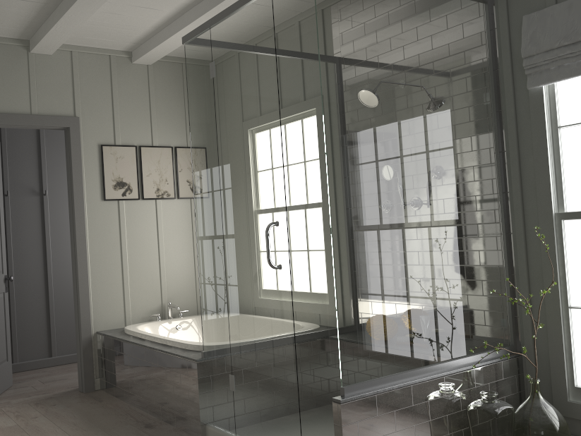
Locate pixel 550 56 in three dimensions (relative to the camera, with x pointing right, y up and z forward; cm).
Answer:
(124, 77, 308)

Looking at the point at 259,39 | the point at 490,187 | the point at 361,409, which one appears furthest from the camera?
the point at 490,187

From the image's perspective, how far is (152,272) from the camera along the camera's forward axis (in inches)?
206

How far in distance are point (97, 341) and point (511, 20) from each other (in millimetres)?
3725

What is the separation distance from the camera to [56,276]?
19.7 ft

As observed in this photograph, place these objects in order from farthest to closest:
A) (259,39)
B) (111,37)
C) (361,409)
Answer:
(111,37), (259,39), (361,409)

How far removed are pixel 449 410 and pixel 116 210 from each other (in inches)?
125

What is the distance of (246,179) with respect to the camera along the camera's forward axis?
10.4 ft

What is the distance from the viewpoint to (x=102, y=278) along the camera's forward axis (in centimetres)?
497

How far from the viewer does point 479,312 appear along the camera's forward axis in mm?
3227

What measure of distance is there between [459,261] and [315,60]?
1235mm

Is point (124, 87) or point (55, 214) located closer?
point (124, 87)

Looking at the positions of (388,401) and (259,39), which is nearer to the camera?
(388,401)

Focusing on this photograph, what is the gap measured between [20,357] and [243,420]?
3.40 m

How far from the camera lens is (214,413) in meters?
3.54

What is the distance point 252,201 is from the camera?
3.14 metres

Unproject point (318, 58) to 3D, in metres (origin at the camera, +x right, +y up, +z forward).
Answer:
(0.12, 0.68, 2.69)

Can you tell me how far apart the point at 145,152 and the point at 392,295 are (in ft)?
10.0

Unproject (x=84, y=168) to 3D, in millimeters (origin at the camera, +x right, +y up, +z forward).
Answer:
(-1662, 402, 4931)

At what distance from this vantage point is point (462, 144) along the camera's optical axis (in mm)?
3221

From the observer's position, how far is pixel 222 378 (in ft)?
11.3

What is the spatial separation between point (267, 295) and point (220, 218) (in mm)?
568

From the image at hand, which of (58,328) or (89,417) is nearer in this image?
(89,417)
